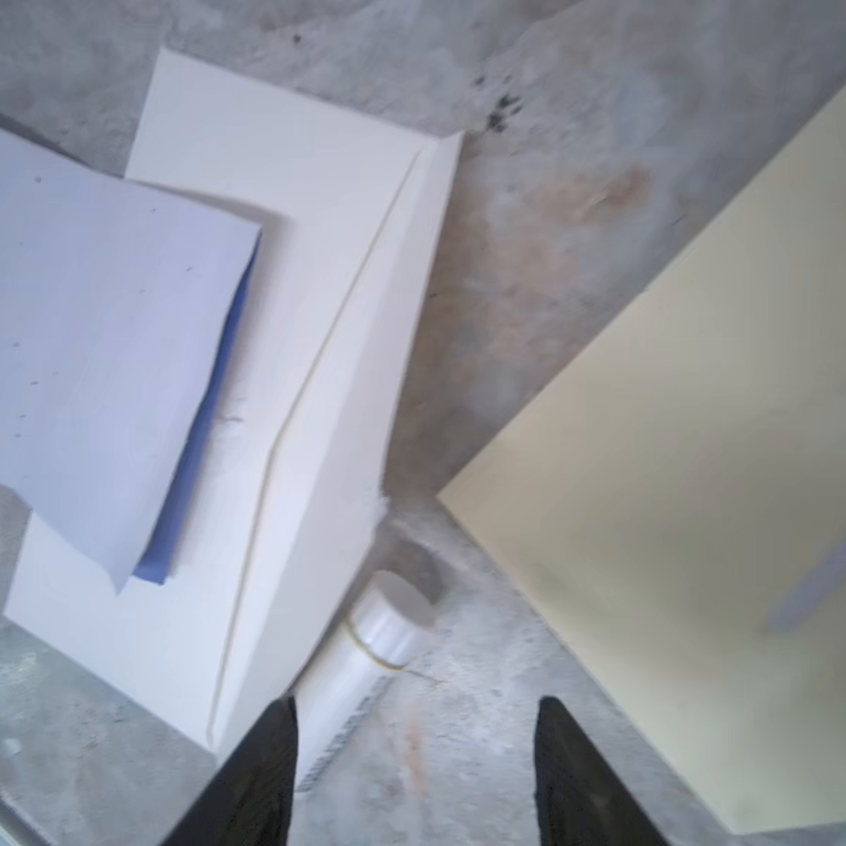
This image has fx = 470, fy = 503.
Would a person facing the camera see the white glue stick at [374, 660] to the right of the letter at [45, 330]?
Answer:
no
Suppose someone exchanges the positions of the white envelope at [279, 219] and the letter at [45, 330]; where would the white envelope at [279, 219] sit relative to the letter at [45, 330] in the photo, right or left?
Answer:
left
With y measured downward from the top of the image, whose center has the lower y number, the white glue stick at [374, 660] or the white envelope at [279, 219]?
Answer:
the white envelope
